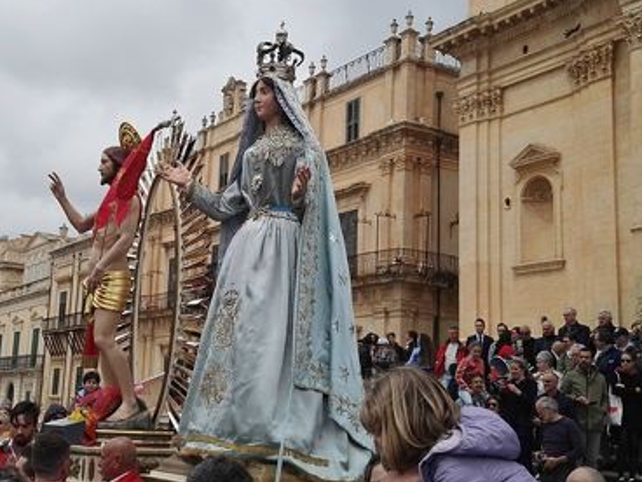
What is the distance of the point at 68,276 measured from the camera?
46230mm

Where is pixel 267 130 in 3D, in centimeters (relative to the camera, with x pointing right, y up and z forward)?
(-30, 62, 485)

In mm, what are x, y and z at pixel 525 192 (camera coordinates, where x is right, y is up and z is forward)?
(4682, 1102, 20488)

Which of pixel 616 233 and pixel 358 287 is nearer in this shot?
pixel 616 233

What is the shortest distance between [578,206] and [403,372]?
1731 centimetres

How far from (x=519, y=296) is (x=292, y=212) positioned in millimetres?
16071

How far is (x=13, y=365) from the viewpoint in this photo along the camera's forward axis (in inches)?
2046

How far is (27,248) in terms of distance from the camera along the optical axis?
5974 centimetres

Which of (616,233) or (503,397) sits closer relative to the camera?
(503,397)

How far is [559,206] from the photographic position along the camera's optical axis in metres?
19.4

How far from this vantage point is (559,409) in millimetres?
9142

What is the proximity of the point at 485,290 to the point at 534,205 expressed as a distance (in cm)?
225

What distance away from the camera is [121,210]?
603 centimetres

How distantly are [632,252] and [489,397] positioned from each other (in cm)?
720

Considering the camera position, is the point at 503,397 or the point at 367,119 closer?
the point at 503,397

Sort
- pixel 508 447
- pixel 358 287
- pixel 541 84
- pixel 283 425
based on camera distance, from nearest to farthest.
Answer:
pixel 508 447
pixel 283 425
pixel 541 84
pixel 358 287

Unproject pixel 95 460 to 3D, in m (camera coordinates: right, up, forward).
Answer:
(-1.40, -1.36, 5.30)

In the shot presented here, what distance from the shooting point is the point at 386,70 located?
29752 mm

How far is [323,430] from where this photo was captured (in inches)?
172

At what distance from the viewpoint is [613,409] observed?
1062cm

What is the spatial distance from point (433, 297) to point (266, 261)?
2448 cm

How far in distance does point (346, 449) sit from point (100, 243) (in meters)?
2.57

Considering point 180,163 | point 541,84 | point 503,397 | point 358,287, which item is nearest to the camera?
point 180,163
